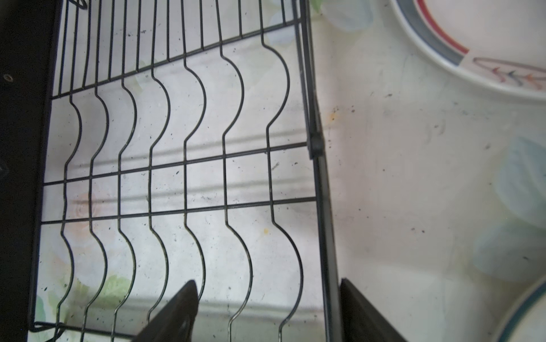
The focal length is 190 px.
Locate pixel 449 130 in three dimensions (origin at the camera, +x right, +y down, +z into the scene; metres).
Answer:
(0.126, -0.033, 0.132)

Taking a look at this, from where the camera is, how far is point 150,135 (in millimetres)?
190

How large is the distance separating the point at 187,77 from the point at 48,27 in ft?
0.69

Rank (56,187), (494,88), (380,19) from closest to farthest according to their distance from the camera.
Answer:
(494,88) → (380,19) → (56,187)

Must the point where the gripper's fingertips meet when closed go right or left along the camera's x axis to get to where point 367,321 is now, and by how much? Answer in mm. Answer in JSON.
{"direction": "right", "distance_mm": 36}

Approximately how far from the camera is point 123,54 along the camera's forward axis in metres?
0.21

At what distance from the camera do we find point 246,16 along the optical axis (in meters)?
0.17

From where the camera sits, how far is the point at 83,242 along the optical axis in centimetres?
20.7

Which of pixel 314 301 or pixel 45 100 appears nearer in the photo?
pixel 314 301

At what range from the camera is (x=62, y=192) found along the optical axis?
0.725ft

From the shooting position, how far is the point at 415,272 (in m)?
0.13

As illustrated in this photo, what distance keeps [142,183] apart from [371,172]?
8.09 inches

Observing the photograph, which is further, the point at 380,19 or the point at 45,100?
the point at 45,100

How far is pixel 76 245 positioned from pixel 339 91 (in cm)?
30.4

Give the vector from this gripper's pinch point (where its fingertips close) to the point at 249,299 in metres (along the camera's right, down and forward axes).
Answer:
(-0.013, 0.039, 0.061)

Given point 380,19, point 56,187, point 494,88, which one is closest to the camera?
point 494,88

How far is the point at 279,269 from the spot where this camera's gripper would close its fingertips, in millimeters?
60

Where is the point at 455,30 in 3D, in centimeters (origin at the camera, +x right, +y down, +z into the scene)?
(12.7, -9.6, 13.0)

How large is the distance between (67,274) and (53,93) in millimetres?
209

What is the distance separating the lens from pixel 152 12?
204mm

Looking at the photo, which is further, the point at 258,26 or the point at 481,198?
the point at 258,26

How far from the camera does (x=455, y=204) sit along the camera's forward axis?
0.13 meters

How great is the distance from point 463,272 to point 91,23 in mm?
423

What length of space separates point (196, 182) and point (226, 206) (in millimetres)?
35

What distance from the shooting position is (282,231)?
0.15m

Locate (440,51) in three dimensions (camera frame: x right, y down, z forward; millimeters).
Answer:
(107, -75, 119)

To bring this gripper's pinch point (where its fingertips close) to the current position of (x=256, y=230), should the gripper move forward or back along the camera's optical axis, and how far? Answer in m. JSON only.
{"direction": "forward", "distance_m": 0.063}
